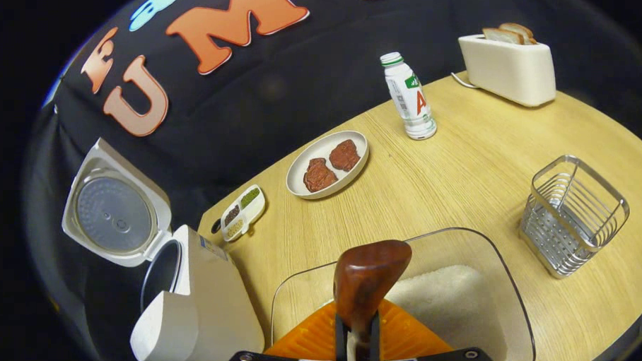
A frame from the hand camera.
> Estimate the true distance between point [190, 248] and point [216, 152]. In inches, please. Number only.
18.4
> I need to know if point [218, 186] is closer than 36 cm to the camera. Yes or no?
No
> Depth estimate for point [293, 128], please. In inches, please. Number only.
26.9
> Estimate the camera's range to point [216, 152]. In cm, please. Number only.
68.3
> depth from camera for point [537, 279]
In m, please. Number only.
0.128
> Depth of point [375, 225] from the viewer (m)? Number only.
0.320
